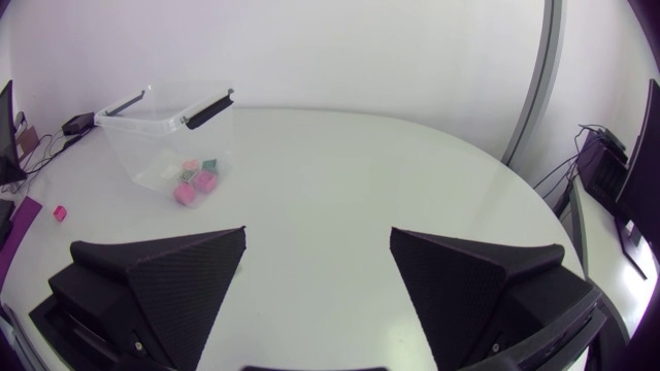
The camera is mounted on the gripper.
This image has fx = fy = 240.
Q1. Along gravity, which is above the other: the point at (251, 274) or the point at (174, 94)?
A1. It's the point at (174, 94).

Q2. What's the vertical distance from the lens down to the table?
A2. It's 0.285m up.

